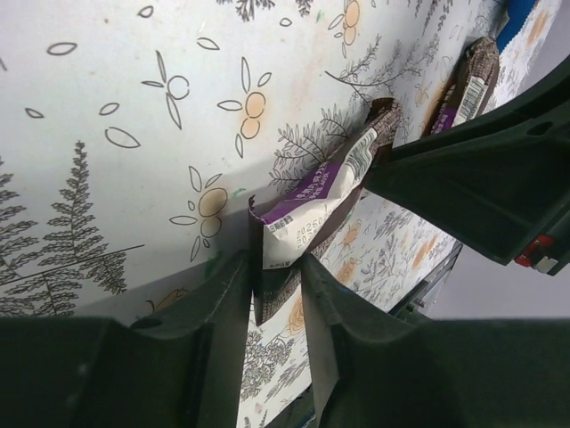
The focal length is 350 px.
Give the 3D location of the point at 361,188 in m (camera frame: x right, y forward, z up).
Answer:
(0.042, 0.176, 0.014)

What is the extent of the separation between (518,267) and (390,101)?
610mm

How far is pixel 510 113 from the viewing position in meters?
0.17

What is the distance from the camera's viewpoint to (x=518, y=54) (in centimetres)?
40.6

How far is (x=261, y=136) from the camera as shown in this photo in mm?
129

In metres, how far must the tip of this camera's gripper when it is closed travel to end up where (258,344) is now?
0.07

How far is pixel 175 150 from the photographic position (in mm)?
103

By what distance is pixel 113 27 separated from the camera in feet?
0.26

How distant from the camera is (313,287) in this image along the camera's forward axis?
103mm

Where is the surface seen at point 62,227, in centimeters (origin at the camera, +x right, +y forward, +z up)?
(-5.4, 8.7, -0.3)

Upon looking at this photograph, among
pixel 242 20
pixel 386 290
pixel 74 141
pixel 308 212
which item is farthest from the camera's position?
pixel 386 290

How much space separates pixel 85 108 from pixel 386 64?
0.15 m

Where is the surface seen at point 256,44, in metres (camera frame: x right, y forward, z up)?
(-0.007, 0.110, 0.055)

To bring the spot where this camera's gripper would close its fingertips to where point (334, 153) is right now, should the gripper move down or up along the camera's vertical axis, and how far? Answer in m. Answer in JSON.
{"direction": "up", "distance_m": 0.046}

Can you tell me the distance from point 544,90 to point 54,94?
0.20m

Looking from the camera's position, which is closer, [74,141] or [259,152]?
[74,141]

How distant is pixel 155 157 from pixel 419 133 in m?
0.21

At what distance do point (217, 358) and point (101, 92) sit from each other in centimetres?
6.6

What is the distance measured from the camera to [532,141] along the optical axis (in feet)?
0.47

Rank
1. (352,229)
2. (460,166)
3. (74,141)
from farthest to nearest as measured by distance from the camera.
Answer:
(352,229) > (460,166) > (74,141)

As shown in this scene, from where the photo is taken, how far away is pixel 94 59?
77 millimetres

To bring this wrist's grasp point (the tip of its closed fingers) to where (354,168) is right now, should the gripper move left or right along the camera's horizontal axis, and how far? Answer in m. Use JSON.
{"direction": "right", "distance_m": 0.035}

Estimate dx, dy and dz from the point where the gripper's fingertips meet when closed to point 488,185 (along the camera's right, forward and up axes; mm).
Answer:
(101, 14, 33)

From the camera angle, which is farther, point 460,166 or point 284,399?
point 284,399

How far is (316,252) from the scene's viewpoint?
15.6 centimetres

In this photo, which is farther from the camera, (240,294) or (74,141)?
(240,294)

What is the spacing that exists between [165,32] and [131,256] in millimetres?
64
